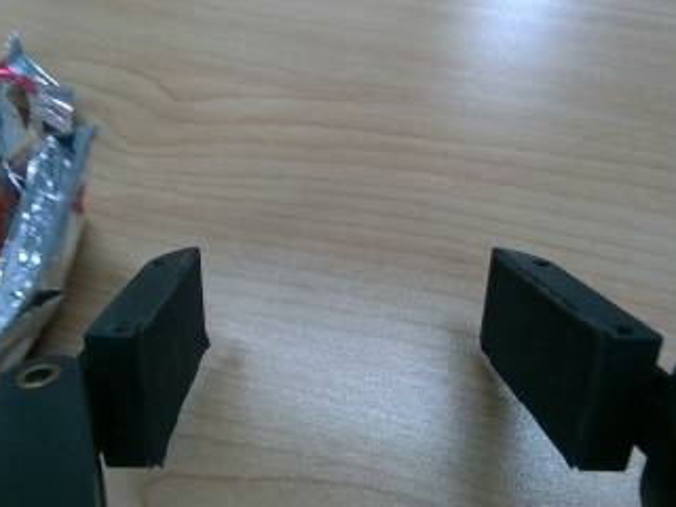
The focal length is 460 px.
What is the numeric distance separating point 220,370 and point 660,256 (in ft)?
0.390

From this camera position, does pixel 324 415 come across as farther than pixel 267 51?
No

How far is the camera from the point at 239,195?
0.460ft

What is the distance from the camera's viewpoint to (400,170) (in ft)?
0.477

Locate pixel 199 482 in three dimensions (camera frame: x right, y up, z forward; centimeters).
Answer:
(-3.0, -5.0, 9.7)

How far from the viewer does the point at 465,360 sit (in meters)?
0.113

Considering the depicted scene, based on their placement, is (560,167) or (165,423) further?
(560,167)

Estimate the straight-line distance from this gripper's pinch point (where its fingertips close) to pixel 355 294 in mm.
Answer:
11

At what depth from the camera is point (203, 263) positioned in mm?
127

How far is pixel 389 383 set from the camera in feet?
0.359

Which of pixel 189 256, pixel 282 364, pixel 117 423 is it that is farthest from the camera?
pixel 282 364

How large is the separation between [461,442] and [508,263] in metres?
0.042

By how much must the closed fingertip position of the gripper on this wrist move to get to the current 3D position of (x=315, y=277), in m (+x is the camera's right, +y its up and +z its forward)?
(-0.006, 0.000, 0.012)

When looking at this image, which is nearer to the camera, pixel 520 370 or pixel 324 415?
pixel 520 370

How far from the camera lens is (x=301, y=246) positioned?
13.0 cm

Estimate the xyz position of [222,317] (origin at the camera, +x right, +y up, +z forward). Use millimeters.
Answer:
(-30, -17, 118)

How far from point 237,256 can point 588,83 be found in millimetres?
136

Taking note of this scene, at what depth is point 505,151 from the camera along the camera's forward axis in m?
0.149

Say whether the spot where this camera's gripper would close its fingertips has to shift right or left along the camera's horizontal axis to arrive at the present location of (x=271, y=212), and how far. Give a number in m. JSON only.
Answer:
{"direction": "left", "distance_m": 0.020}

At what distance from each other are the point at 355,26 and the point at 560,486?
17.2 centimetres

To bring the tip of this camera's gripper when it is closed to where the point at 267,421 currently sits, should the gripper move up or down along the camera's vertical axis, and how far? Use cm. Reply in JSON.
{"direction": "down", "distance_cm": 3.2}

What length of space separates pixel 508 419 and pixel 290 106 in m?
0.119

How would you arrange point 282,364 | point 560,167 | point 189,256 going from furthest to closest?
point 560,167, point 282,364, point 189,256

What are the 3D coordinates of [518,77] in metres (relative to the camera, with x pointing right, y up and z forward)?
(0.064, 0.063, 0.169)

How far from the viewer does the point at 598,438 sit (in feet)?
0.226

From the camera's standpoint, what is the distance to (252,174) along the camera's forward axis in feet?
0.475

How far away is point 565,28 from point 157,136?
16.0 centimetres
